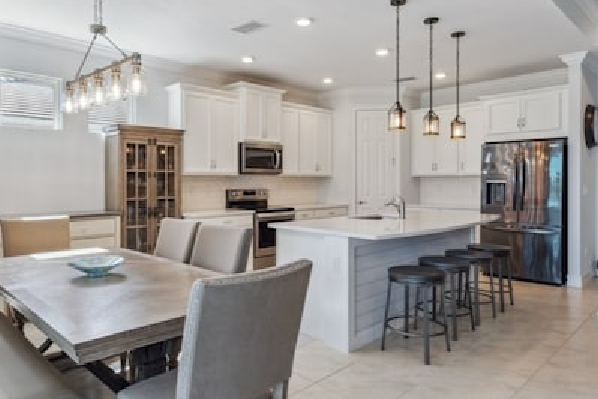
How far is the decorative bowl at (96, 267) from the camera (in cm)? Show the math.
Opposite edges: (69, 265), (124, 259)
Physical size ≈ 29.1 cm
Apparent size = √((124 - 69)² + (265 - 259)²) = 55 px
Focal length ≈ 450 px
Depth = focal length · physical size / apparent size = 450 · 29.1 / 55 = 238.1 cm
